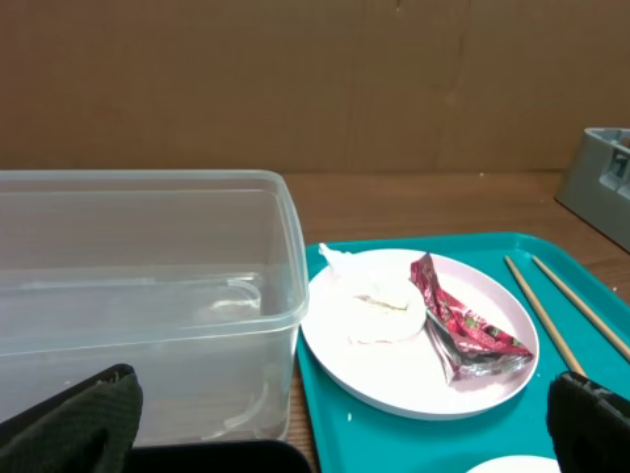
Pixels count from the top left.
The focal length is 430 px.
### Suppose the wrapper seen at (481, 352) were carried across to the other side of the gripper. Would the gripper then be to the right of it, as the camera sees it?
Yes.

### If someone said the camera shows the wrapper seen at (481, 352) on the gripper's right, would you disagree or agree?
Agree.

